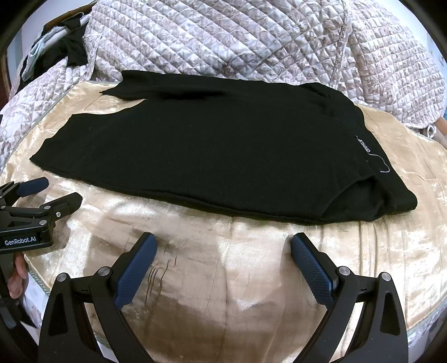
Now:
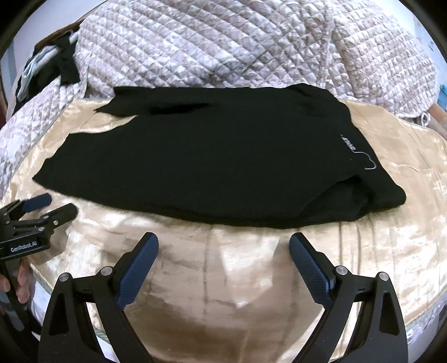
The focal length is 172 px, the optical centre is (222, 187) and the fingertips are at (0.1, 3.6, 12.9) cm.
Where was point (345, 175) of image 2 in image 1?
[362, 176]
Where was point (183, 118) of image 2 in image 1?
[196, 104]
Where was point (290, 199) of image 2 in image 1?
[313, 195]
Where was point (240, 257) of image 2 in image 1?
[252, 253]
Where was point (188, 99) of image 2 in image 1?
[200, 87]
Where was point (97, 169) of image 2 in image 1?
[101, 151]
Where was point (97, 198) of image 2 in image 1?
[99, 183]
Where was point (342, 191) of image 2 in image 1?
[360, 192]
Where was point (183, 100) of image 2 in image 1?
[195, 87]
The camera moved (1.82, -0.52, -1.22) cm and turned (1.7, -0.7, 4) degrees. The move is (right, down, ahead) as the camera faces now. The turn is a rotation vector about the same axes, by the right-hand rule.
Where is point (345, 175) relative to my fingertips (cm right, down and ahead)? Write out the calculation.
Same point in image 1: (362, 176)
Lens distortion: too large to triangulate
Depth ≈ 14.3 cm
Right of the camera ≈ 12.6 cm
Down from the camera ≈ -1.2 cm
Offset = (right, down, depth) - fingertips = (12.6, -1.2, 14.3) - (0.1, 3.6, 12.9) = (12.5, -4.8, 1.4) cm
Would closing now pinch that exact spot? no
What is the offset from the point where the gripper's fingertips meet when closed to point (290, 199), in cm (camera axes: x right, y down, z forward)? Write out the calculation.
Same point in image 1: (313, 195)
Lens distortion: too large to triangulate
Depth ≈ 13.3 cm
Right of the camera ≈ 5.6 cm
Down from the camera ≈ 1.0 cm
Offset = (right, down, depth) - fingertips = (5.6, 1.0, 13.3) - (0.1, 3.6, 12.9) = (5.5, -2.6, 0.4) cm
Would closing now pinch that exact spot? no
